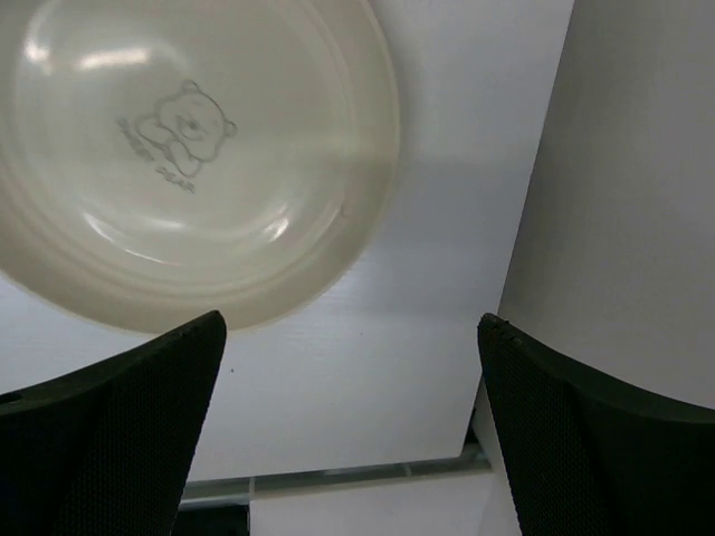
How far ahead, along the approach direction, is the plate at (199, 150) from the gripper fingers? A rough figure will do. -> 10 cm.
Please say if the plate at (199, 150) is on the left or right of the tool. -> Left.
